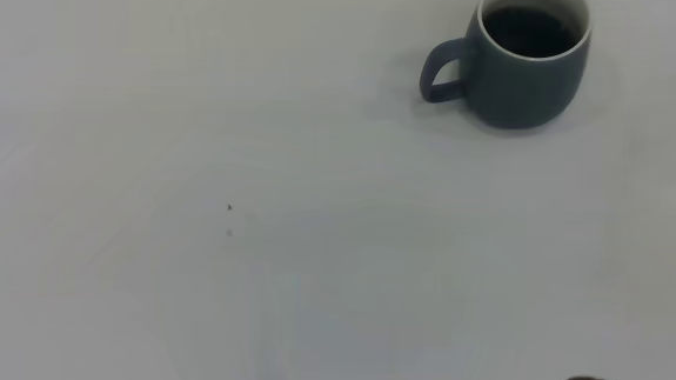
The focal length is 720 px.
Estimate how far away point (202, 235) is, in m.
0.536
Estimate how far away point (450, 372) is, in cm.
49.5
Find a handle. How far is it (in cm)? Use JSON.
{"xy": [453, 50], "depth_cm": 52.1}
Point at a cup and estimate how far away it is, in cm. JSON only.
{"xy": [534, 72], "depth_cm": 50.3}
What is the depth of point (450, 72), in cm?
58.7
